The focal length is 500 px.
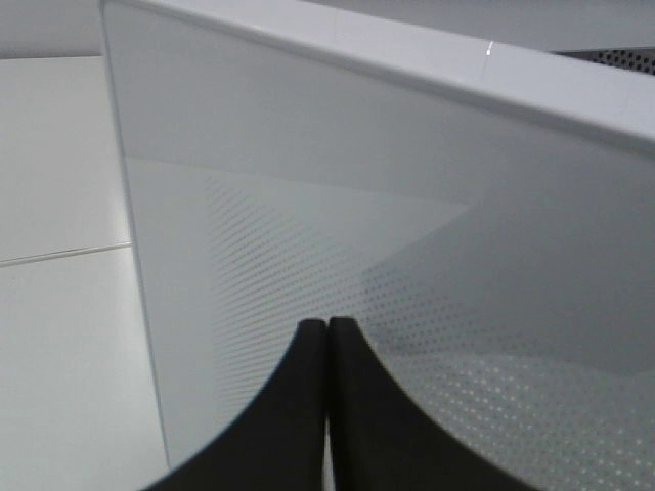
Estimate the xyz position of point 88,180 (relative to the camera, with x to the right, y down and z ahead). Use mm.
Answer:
(-254, -46, 546)

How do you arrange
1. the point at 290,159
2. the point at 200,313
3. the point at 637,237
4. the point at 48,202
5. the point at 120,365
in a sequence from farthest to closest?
the point at 48,202
the point at 120,365
the point at 200,313
the point at 290,159
the point at 637,237

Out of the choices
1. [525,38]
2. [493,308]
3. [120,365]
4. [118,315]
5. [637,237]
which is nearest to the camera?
[637,237]

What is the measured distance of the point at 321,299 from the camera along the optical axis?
132 mm

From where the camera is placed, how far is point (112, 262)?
0.438 m

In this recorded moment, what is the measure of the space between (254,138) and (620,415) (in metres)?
0.096

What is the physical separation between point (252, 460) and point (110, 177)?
546 millimetres

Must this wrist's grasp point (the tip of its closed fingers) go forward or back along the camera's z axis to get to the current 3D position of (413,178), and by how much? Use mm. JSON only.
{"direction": "back", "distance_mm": 20}

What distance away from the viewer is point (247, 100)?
122 mm

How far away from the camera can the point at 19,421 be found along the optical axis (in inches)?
11.93

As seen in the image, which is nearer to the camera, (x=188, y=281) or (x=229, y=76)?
(x=229, y=76)

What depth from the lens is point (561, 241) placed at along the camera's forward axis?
0.286 ft

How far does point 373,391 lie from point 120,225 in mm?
453

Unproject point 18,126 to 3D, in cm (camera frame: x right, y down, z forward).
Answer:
(-37.6, -11.9, 62.6)

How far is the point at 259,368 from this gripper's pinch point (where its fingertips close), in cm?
5.2

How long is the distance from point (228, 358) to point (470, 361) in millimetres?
94

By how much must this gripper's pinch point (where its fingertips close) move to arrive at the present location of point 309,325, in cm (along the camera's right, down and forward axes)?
(-0.3, -0.9, -0.9)

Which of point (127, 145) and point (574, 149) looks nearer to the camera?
point (574, 149)

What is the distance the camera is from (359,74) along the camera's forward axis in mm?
100

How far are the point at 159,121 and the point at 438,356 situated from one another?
0.101m

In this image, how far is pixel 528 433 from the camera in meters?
0.107

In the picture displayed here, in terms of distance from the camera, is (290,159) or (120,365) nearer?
(290,159)

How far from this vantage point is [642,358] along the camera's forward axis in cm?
8.5

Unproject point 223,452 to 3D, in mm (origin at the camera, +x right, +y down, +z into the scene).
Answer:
(-13, 30, 67)

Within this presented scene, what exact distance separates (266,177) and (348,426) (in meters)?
0.069

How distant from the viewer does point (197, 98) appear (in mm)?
133

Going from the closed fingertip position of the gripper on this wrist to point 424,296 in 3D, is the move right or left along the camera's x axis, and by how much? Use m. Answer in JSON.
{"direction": "right", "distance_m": 0.022}
